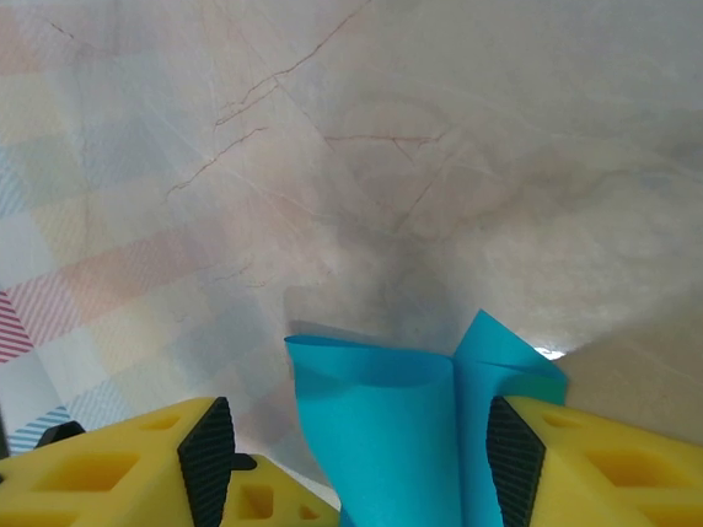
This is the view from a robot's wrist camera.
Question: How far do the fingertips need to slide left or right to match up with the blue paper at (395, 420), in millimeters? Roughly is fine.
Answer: right: 7

